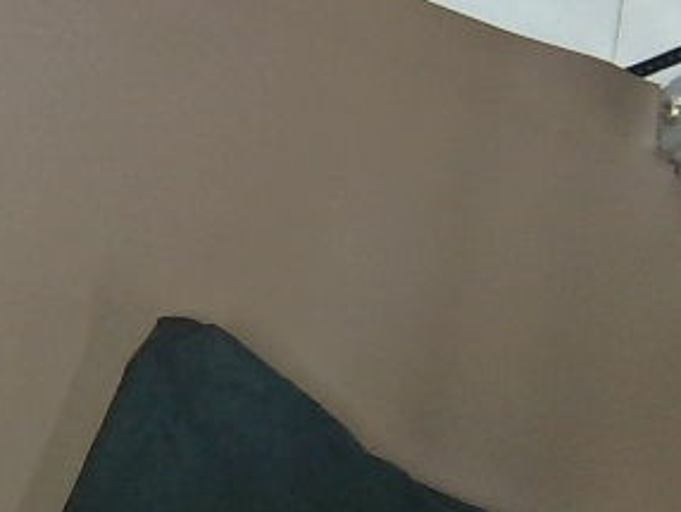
Q1. Is it the case that point (332, 17) is closer to the camera than point (84, 425)? Answer in JSON.
A1. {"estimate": false}

Q2. Is it the case that point (134, 501) is closer to the camera than point (348, 70)? Answer in JSON.
A2. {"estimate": true}

Q3. what is distance of point (479, 225) to the camera
[centimeters] Answer in JSON.
A3. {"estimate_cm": 32.6}

Q4. Where along the depth axis is point (277, 58), counting from the camera (centimeters)? Answer in JSON.
A4. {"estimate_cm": 31.8}

Q5. How far are point (332, 17) and point (277, 58) from each other (centimeters)? Answer in JSON.
A5. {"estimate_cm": 2.3}

Q6. In this photo, does point (355, 432) lie less than 13cm from the point the shot was taken from? Answer in JSON.
A6. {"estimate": false}

